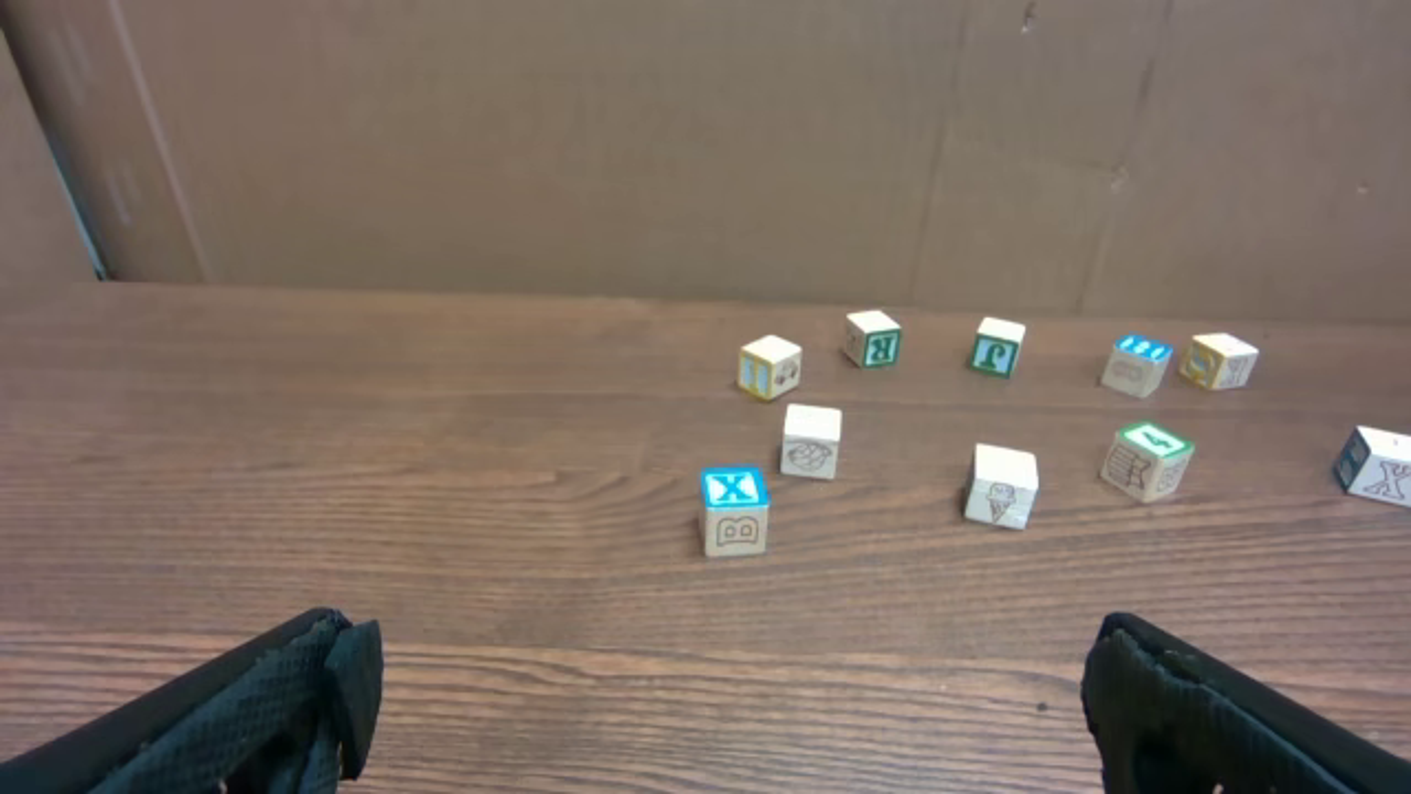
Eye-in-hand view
distance from camera to the white block at pixel 810,422, in cm? Tell me briefly. The distance between the lens and the white block at pixel 810,422 is 39.8cm.
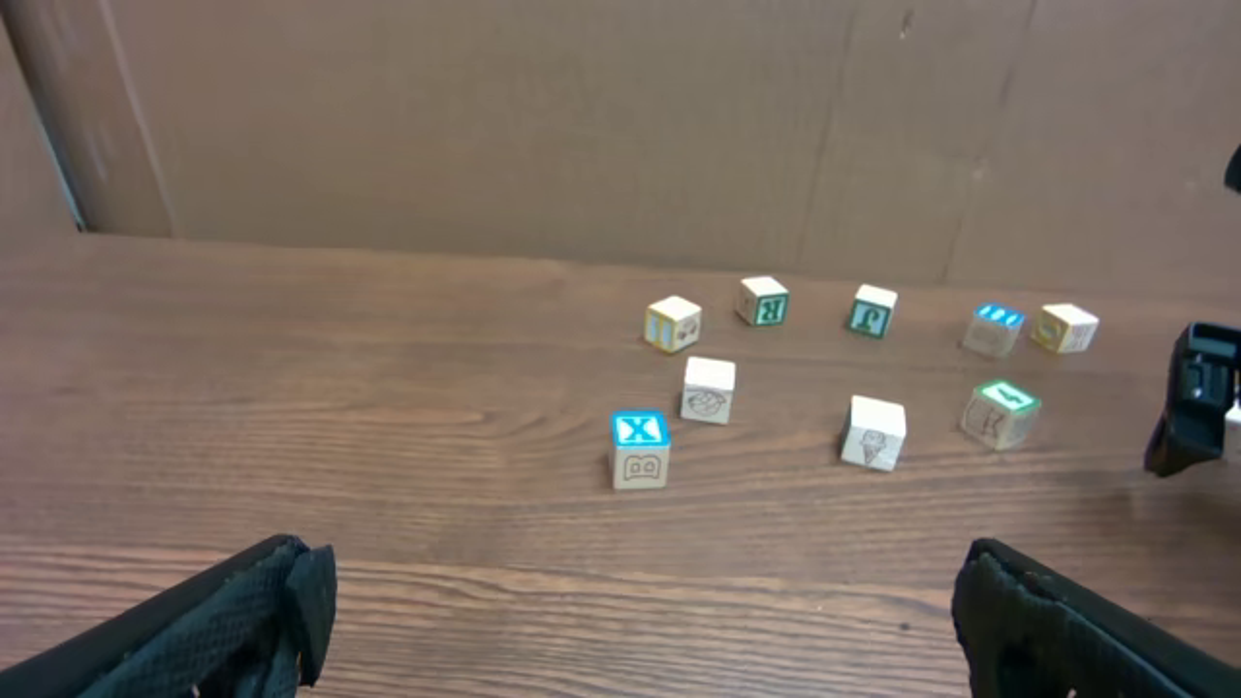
distance from camera to the white block at pixel 708,375, in cm? Tell me briefly. The distance between the lens and the white block at pixel 708,375 is 39.7cm.
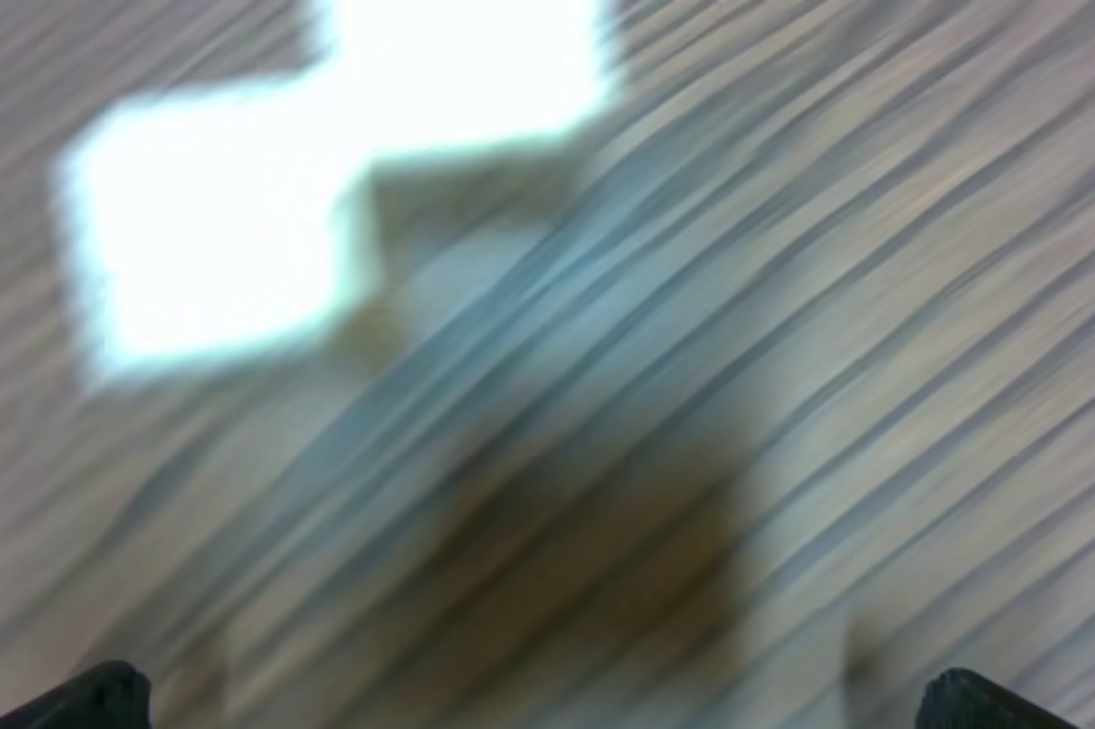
distance from camera to the white block at pixel 210,181, in cm? Tell me briefly. The distance between the lens and the white block at pixel 210,181 is 12.0cm.
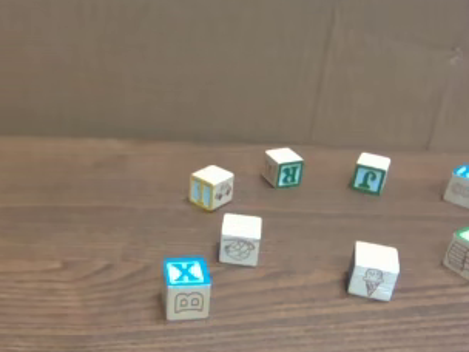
distance from camera to the white block at pixel 239,226, in cm? Tell me briefly. The distance between the lens and the white block at pixel 239,226 is 39.8cm.
